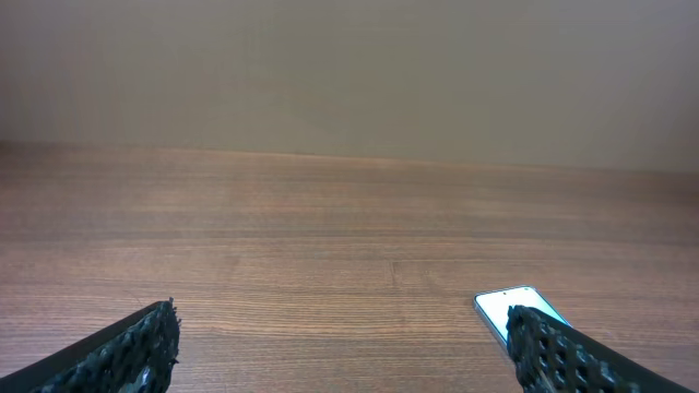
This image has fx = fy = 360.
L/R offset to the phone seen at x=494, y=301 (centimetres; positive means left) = -13.6
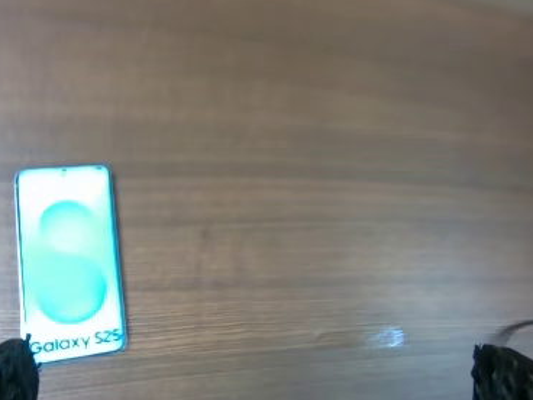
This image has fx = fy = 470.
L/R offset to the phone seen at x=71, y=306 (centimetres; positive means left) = 14.6
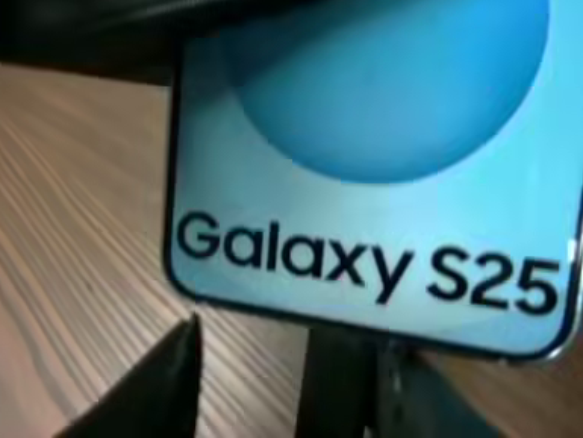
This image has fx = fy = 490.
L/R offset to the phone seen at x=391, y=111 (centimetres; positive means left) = -1.7
